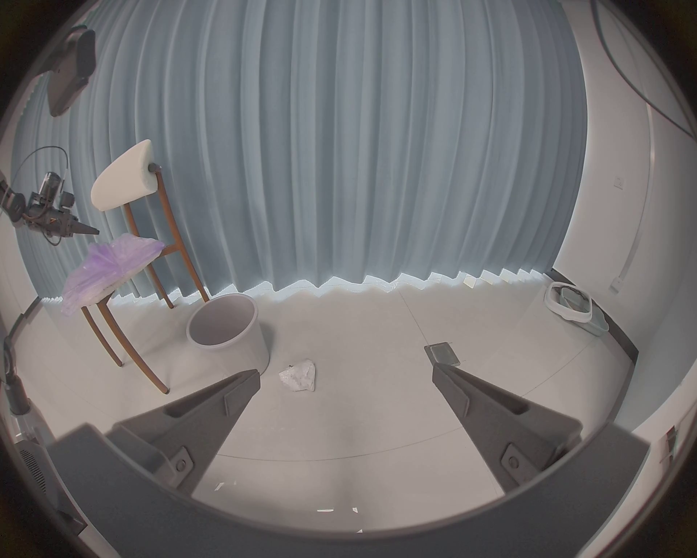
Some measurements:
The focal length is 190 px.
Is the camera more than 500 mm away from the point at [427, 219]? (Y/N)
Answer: Y
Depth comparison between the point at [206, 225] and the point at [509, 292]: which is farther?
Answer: point at [509, 292]
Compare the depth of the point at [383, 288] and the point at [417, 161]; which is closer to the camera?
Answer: point at [417, 161]
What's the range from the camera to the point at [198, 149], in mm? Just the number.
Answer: 579
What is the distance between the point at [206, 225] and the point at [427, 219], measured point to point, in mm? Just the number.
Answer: 1070
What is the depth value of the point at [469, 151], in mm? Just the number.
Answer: 661
